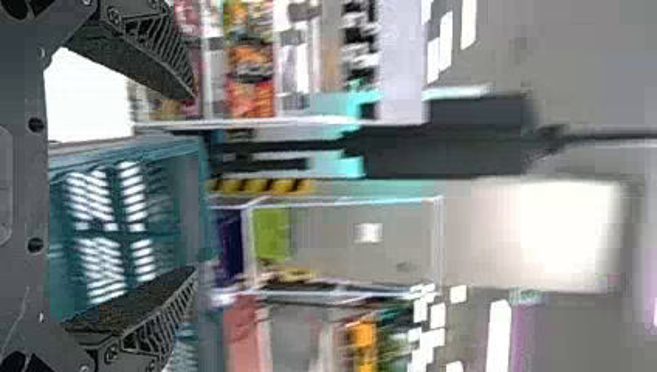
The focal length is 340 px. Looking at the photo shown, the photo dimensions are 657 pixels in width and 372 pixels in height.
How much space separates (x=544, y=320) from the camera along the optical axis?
9.475ft

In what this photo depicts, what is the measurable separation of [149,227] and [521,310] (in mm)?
3734

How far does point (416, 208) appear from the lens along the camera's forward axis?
215.2 centimetres

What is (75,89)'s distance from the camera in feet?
1.781

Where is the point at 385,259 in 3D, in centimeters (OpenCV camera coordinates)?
(37.7, 50.1, 224.3)

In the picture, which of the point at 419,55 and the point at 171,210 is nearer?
the point at 171,210

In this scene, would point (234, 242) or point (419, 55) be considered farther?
point (234, 242)

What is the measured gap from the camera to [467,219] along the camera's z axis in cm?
209.1

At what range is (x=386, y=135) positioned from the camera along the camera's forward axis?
136.2cm

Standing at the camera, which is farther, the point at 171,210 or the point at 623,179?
the point at 623,179

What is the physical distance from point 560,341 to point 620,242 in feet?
3.769

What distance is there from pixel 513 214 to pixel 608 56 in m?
1.296

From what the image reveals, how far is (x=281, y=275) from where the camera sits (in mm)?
2324

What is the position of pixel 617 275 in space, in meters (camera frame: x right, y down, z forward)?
(1.721, 0.540, 1.980)

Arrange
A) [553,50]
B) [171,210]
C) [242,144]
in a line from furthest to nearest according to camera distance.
[553,50] → [242,144] → [171,210]

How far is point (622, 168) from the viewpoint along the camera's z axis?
2.032m

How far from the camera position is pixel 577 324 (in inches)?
95.87

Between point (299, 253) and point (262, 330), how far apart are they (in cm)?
142.5

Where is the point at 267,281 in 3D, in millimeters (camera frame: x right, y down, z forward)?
(-408, 643, 2231)

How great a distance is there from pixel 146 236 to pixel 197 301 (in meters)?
0.121

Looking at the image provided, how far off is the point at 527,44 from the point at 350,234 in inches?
106.46

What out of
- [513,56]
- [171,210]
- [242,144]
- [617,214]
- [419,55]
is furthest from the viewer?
[513,56]

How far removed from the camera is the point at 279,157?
7.478 ft
